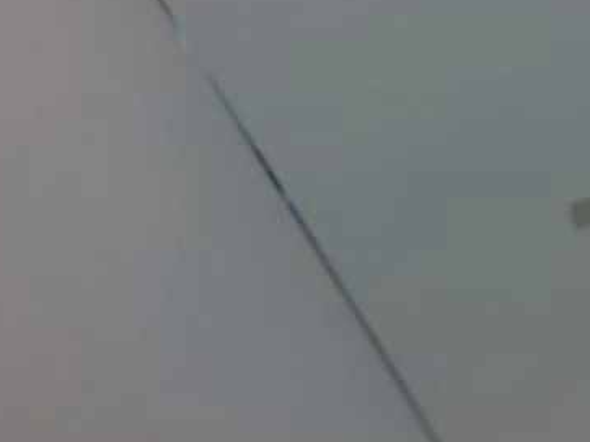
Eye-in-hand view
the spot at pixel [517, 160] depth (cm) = 72
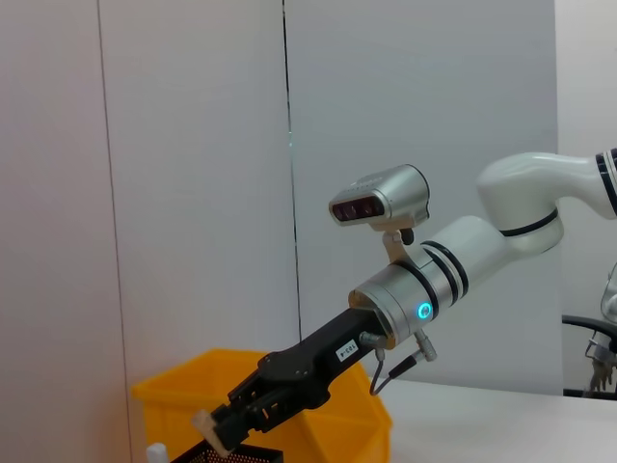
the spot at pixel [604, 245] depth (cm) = 242
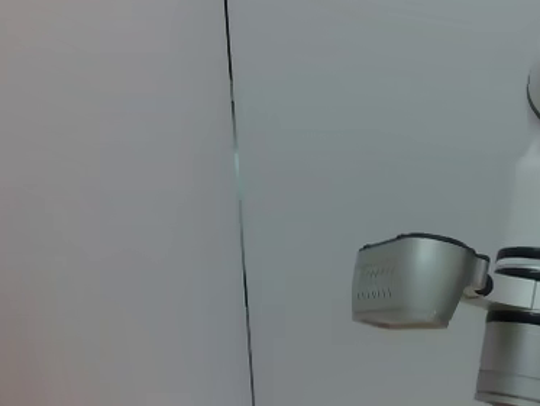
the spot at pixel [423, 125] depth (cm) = 92
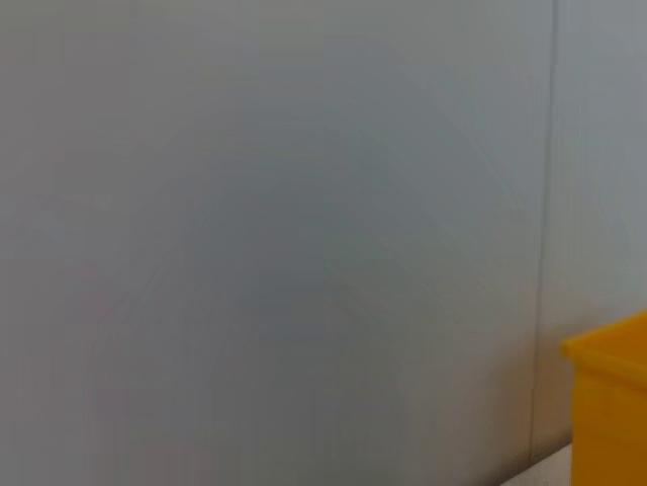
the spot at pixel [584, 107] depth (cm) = 47
